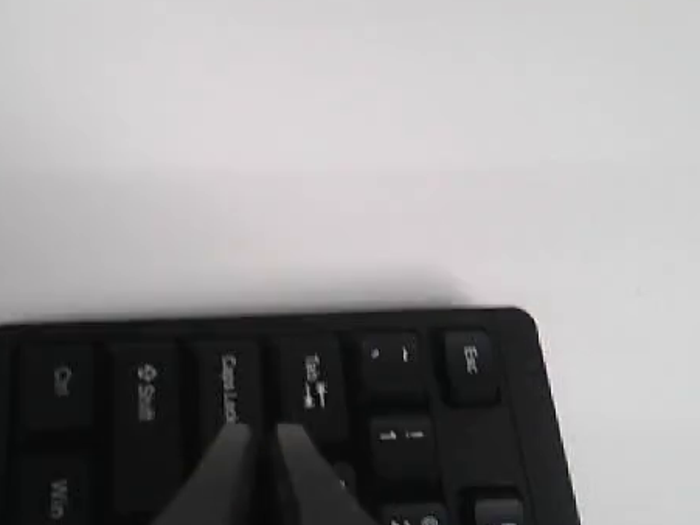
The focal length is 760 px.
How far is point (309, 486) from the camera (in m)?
0.094
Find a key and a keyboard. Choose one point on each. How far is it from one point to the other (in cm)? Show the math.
Key: at (148, 454), depth ≈ 16.5 cm
Keyboard: at (78, 426), depth ≈ 16.7 cm
Offset in the image plane ≈ 1.6 cm
Depth offset = 16.7 − 16.5 = 0.2 cm
Straight-line distance = √(offset in the image plane² + depth offset²) = √(1.6² + 0.2²) = 1.6 cm
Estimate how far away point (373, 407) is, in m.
0.175
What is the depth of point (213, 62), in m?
0.231
